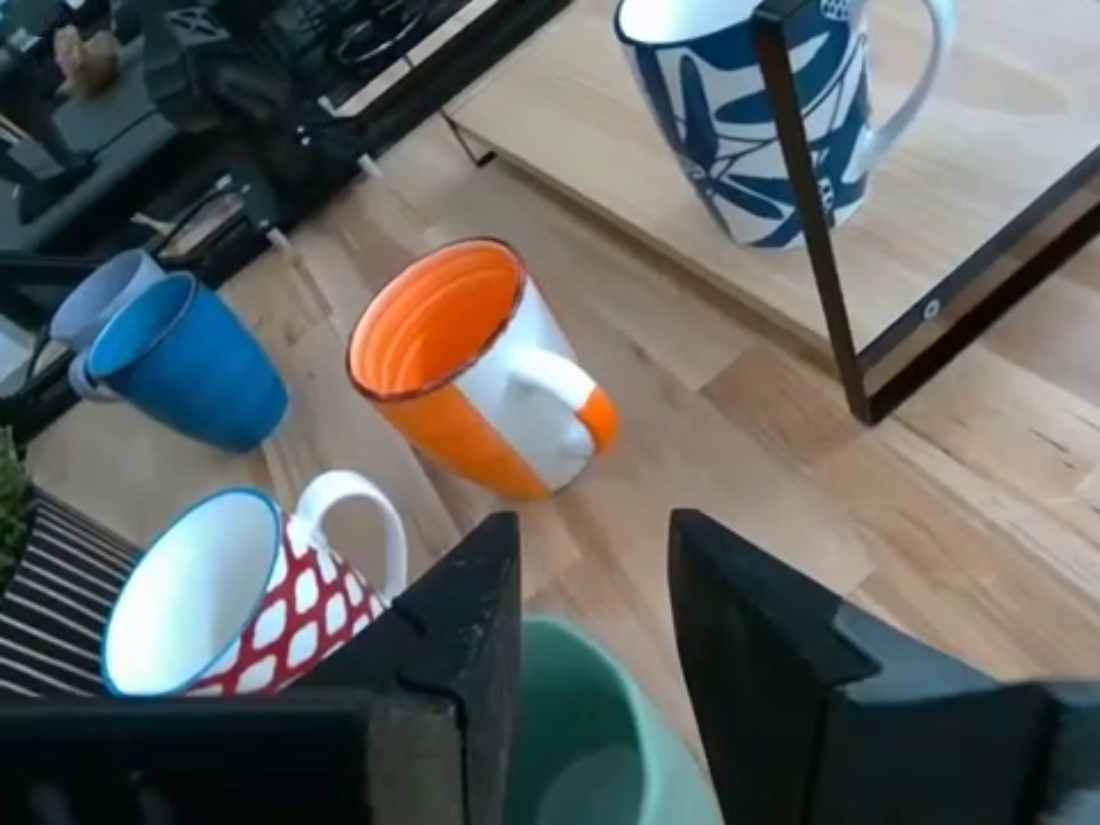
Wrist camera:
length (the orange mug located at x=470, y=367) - 12.2 centimeters
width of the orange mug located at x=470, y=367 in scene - 7.6 centimeters
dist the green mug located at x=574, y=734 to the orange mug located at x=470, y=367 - 13.4 centimeters
